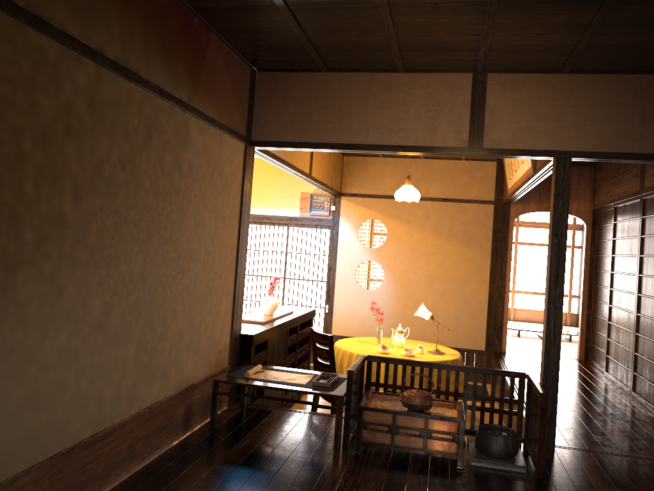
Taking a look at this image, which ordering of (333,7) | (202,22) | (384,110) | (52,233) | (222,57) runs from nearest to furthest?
1. (52,233)
2. (333,7)
3. (202,22)
4. (222,57)
5. (384,110)

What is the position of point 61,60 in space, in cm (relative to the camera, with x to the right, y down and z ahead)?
(-107, -68, 228)

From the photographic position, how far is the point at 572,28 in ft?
10.6

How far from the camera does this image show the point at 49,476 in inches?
92.4

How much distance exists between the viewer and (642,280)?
5.54 m

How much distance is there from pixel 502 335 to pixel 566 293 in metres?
8.85

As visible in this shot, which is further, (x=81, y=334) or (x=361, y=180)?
(x=361, y=180)

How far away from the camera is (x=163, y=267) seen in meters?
3.21

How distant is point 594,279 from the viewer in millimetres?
7426

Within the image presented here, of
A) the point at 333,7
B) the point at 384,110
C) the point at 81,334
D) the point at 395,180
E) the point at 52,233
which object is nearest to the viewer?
the point at 52,233

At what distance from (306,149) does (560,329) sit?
2.24 m

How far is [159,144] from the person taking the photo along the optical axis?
10.1 ft

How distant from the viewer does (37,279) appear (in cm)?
222

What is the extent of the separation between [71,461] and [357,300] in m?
5.84

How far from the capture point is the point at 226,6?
3.26 metres

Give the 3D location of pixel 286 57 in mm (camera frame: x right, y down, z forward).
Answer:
(-293, -1237, 4092)

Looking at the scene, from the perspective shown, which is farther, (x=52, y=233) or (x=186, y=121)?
(x=186, y=121)

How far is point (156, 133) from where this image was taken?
3042 mm

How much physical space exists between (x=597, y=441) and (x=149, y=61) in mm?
3925

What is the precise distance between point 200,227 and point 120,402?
3.99 ft

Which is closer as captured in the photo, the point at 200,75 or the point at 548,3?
the point at 548,3

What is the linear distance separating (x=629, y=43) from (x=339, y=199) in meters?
5.15

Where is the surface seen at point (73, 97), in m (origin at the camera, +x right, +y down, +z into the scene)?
(-1.06, -0.55, 2.36)
